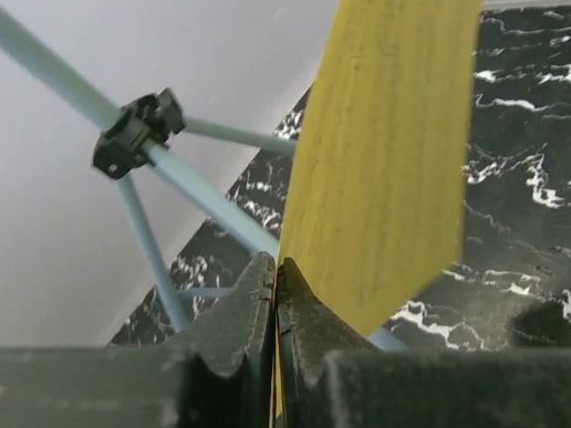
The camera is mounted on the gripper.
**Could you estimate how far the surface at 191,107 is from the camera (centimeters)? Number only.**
70.8

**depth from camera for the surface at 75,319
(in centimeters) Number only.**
69.5

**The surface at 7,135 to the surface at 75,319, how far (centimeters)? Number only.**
27.5

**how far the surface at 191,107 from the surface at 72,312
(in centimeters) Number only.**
34.5

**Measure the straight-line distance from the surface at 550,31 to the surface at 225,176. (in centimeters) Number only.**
47.5

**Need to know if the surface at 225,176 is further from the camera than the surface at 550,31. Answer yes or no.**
Yes.

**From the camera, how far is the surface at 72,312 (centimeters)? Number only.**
69.0

